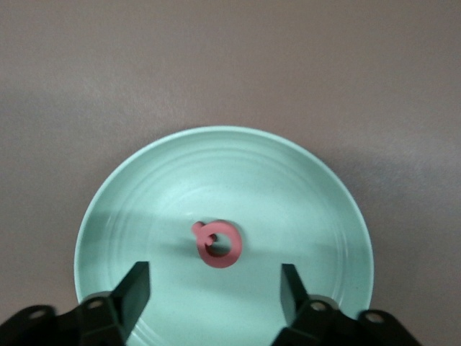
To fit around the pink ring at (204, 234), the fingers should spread 3.2 cm.
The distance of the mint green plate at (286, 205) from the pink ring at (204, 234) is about 6.1 cm.
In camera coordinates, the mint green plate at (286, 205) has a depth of 19.9 cm.
